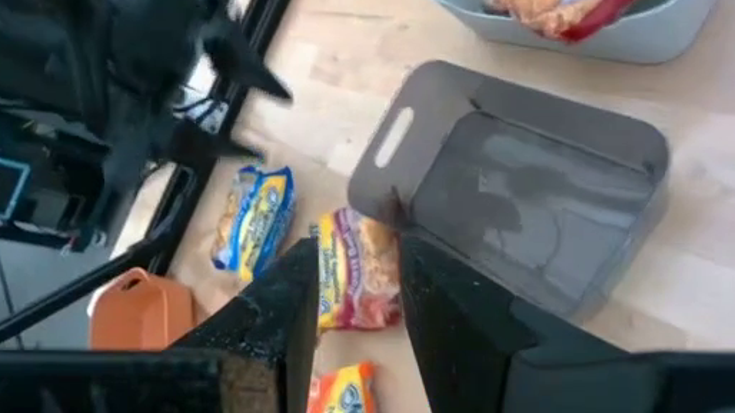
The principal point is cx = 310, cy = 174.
**Question:** How far and in which direction is the blue Maruchan packet from the gripper's fingertips? Give it as x, y, z in inches using camera axes x right, y down, z forward.
**Answer:** -3.0, 1.5, 16.6

